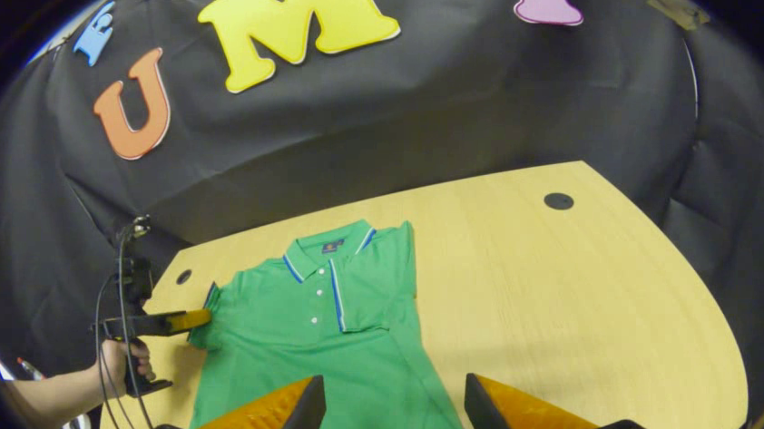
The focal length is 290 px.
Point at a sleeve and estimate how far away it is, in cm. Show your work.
Position in the image: (375, 281)
Opposite edges: (333, 279), (415, 274)
Size in the image = √((415 - 333)² + (279 - 274)²) = 82 px
True size ≈ 12.6 cm
Distance = focal length · true size / size in the image = 290 · 12.6 / 82 = 44.6 cm
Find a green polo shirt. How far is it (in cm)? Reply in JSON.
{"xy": [314, 313], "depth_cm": 40.2}
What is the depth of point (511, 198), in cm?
50.1
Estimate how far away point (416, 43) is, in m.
0.372
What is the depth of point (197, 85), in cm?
39.9
